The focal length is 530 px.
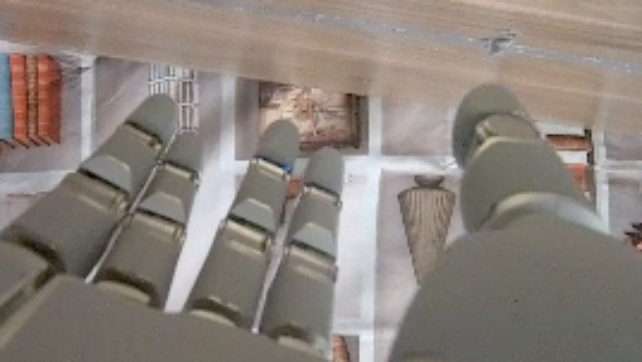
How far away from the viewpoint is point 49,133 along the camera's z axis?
25.43 inches

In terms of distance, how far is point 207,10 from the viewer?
435mm

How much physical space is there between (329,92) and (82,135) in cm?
32.0

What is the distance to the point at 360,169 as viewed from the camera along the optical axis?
0.700m

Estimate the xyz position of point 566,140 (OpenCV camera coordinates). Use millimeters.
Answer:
(331, -51, 759)

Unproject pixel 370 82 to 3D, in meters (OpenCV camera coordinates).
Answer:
(0.055, -0.106, 0.631)

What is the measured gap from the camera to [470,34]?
43.0 centimetres

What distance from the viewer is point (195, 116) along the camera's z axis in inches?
26.46

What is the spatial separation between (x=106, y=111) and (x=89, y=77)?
0.145 ft

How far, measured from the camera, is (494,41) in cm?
44.3

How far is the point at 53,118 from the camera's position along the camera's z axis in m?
0.647

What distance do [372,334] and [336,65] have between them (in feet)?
1.099

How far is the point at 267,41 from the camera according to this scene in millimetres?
502

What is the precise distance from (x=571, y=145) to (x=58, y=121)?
26.85 inches

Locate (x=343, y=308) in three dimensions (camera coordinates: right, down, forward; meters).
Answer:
(0.027, 0.154, 0.702)

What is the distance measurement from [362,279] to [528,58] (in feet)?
1.113

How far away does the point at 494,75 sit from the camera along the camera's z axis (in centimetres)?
54.4
